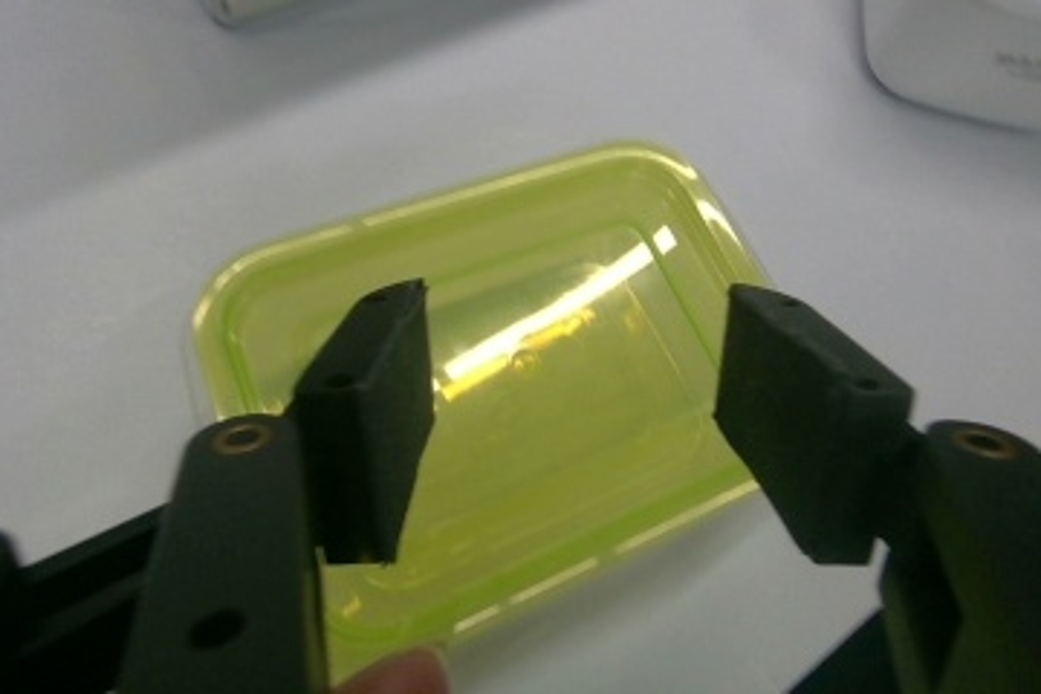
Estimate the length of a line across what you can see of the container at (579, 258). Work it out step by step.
True size ~ 13.9 cm
Opposite edges: (421, 200), (595, 572)
Size in the image = sqrt((595 - 421)**2 + (572 - 200)**2) = 411 px
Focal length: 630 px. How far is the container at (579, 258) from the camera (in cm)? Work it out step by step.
Distance from the camera = focal length * true size / size in the image = 630 * 13.9 / 411 = 21.3 cm
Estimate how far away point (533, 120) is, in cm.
25.3
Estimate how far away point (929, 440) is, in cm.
7.3
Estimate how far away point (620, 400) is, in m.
0.21
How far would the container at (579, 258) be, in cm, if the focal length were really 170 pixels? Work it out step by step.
Distance from the camera = focal length * true size / size in the image = 170 * 13.9 / 411 = 5.7 cm
